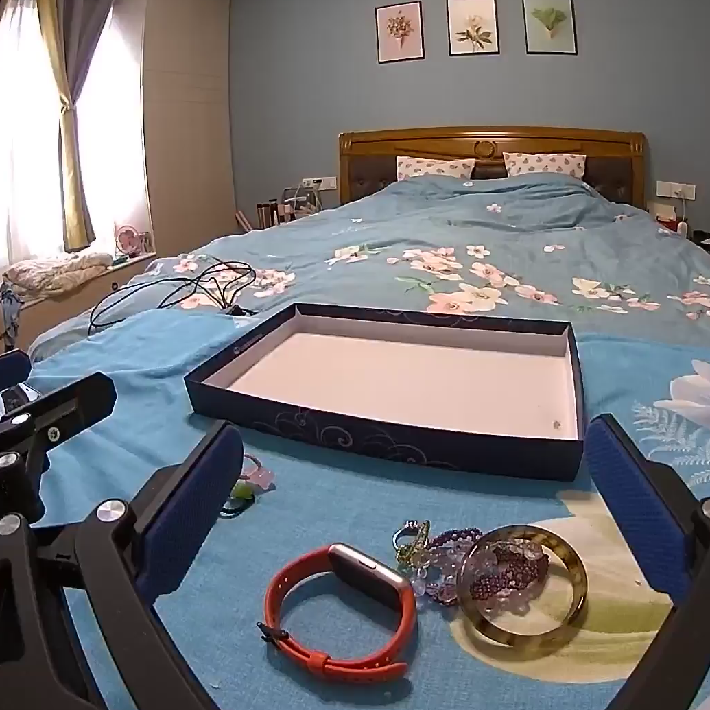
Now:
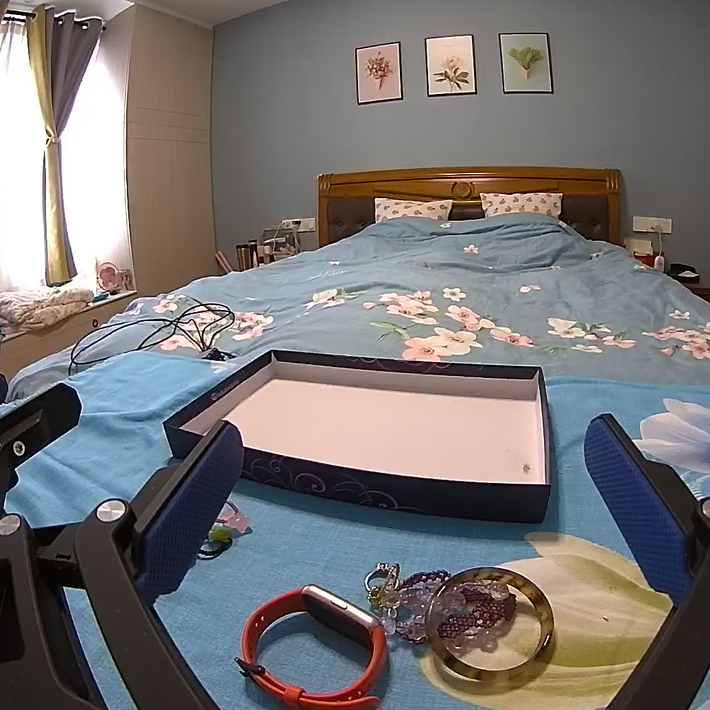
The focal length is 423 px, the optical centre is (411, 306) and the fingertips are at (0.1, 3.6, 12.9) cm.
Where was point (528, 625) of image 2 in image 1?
[561, 587]
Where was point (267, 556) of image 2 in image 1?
[293, 513]
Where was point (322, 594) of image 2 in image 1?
[349, 553]
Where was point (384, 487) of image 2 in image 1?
[414, 441]
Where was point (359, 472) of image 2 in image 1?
[388, 425]
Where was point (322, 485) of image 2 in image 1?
[349, 438]
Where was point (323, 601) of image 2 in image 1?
[350, 560]
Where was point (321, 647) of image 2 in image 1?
[347, 609]
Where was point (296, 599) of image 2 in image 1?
[322, 558]
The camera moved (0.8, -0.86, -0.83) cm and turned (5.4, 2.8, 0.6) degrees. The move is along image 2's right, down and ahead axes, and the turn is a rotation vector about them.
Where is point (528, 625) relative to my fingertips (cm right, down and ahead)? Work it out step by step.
In image 1: (561, 587)
Lens distortion: too large to triangulate
Depth ~ 15.8 cm
Right of the camera ~ 5.8 cm
Down from the camera ~ 15.7 cm
Offset = (right, down, depth) - fingertips = (5.8, 15.7, 15.8) - (0.1, 3.6, 12.9) = (5.7, 12.1, 2.9) cm
Is that point where the fingertips would close? no
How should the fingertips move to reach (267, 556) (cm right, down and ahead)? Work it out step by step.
In image 1: (293, 513)
Lens distortion: too large to triangulate
Depth ~ 20.9 cm
Right of the camera ~ -8.6 cm
Down from the camera ~ 14.9 cm
Offset = (right, down, depth) - fingertips = (-8.6, 14.9, 20.9) - (0.1, 3.6, 12.9) = (-8.7, 11.3, 8.0) cm
Is that point where the fingertips would close? no
